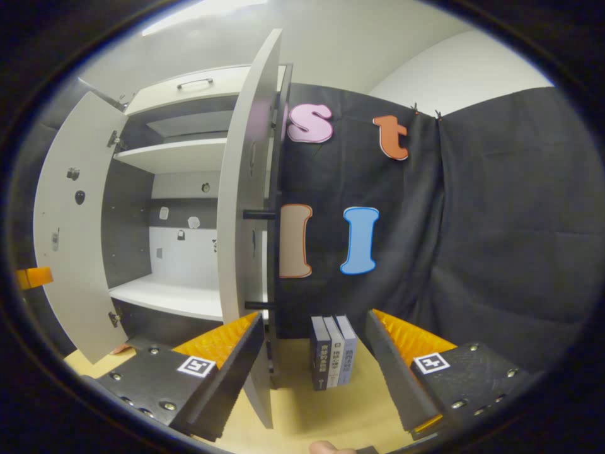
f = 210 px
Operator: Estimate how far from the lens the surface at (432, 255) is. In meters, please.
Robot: ~0.82 meters
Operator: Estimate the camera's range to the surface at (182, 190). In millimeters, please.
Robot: ~624 millimeters
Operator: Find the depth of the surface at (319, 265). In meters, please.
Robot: ~0.79 meters
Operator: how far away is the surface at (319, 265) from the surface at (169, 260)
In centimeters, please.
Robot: ~59 centimeters
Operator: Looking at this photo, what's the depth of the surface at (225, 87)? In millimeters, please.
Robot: ~407 millimeters
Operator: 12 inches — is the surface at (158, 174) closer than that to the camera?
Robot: No
